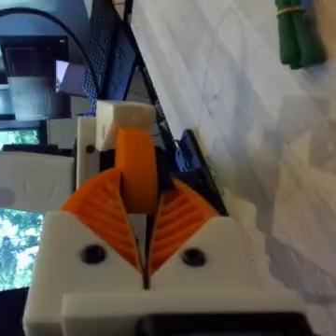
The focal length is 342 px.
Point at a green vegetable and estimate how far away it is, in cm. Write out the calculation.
Location: (300, 37)
Endpoints: (278, 35), (315, 32)
Span in pixels = √((315 - 278)² + (35 - 32)²) = 37 px
Physical span ≈ 2.8 cm
Depth = focal length · physical span / span in pixels = 342 · 2.8 / 37 = 25.9 cm
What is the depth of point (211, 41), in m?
0.450
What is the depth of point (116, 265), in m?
0.131
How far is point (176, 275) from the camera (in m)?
0.126
